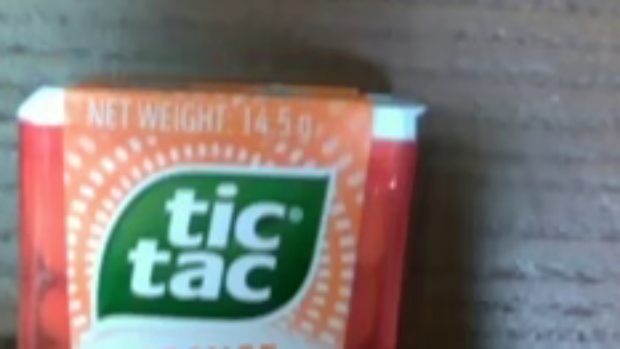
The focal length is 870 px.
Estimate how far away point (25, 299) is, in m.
0.082
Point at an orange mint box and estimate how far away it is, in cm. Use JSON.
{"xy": [214, 193], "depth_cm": 7.9}
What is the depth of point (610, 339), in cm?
9.9
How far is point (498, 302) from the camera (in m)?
0.099
